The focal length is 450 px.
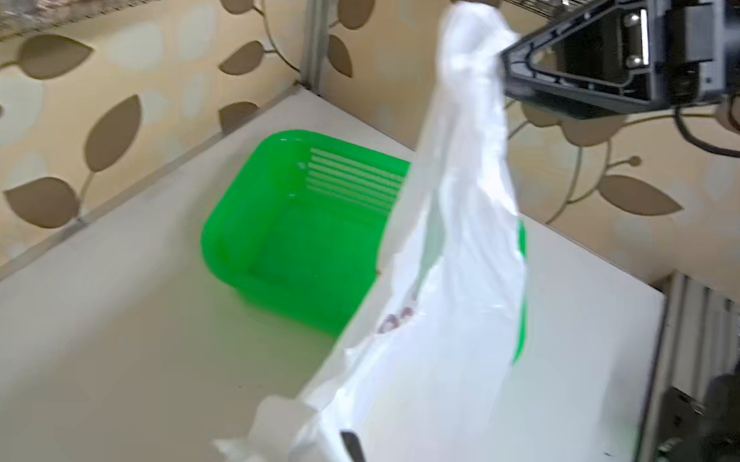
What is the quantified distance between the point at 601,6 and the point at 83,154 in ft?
1.94

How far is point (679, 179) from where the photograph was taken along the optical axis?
0.68m

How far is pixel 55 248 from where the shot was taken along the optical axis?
1.810 ft

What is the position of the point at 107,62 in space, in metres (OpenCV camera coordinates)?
(-0.332, -0.198, 0.520)

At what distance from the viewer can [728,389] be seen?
18.91 inches

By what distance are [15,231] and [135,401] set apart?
266mm

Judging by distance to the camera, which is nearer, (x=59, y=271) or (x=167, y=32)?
(x=59, y=271)

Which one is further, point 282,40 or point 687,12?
point 282,40

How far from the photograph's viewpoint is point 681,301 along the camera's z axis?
2.338ft

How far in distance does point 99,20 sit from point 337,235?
0.40m

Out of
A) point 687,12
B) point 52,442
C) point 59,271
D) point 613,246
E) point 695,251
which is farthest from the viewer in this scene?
point 613,246

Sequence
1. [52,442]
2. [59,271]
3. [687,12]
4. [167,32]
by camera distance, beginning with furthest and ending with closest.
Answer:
[167,32]
[59,271]
[52,442]
[687,12]

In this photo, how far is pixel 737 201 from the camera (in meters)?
0.65

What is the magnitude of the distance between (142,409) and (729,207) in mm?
789

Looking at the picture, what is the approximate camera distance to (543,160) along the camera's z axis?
0.77m

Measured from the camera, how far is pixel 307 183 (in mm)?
675

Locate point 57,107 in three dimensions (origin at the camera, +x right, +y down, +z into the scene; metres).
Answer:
(-0.376, -0.139, 0.494)

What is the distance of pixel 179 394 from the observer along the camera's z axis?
47.7 cm

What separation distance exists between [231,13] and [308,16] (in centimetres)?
20.2

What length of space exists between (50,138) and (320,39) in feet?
1.71

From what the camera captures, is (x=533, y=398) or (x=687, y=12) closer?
(x=687, y=12)

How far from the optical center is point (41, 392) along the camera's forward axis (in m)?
0.45

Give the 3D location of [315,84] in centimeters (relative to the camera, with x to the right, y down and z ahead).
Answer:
(-12.0, -29.3, 92.6)
